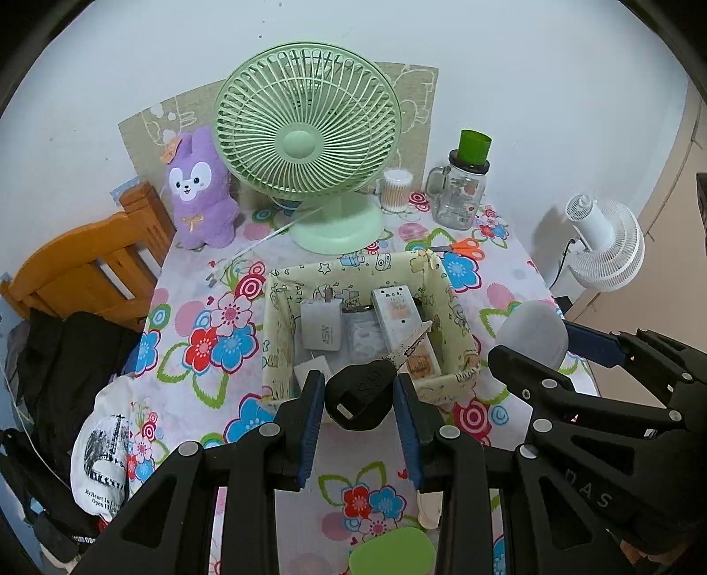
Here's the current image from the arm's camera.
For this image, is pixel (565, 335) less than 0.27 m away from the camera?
yep
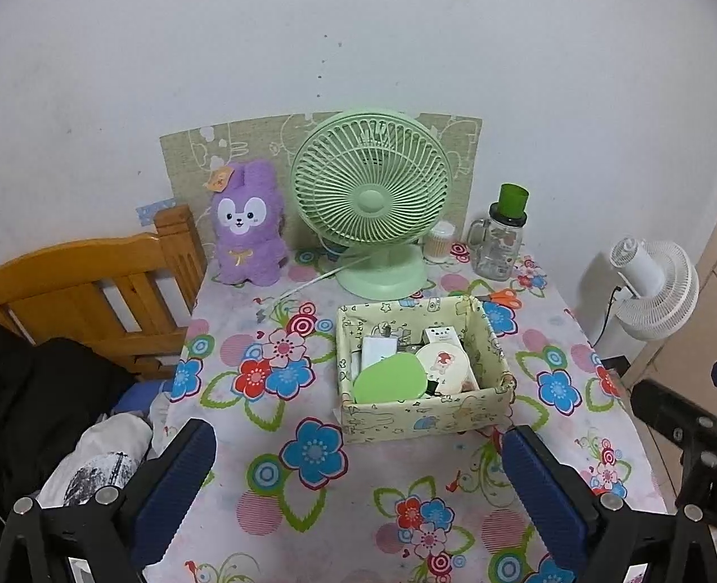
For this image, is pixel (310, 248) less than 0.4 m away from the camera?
nope
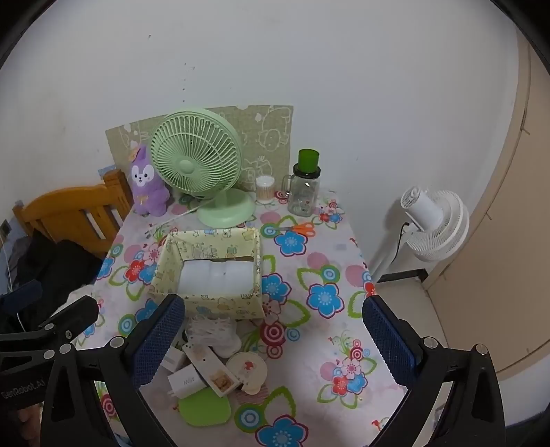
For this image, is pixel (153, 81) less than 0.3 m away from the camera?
nope
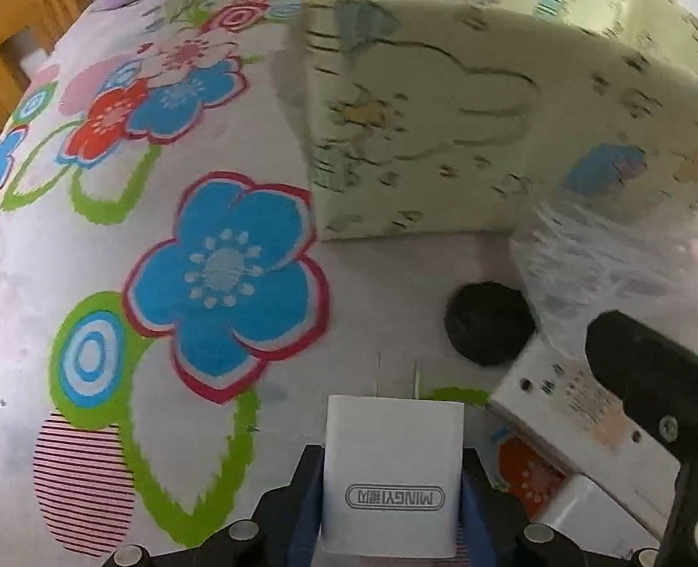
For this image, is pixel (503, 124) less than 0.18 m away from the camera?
yep
